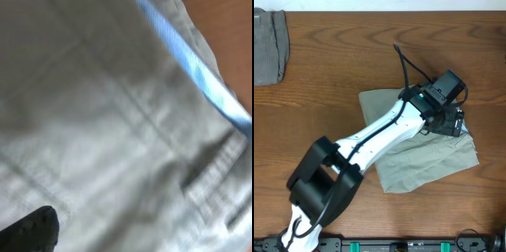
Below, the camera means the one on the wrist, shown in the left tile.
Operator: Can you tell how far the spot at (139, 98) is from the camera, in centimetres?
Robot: 17.1 centimetres.
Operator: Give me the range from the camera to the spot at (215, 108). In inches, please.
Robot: 7.2 inches.
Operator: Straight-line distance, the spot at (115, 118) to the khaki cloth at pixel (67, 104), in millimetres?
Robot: 31 millimetres.
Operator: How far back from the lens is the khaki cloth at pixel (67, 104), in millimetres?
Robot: 164 millimetres.
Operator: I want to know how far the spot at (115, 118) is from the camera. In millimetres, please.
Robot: 171 millimetres.
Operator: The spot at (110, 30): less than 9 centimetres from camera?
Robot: No.
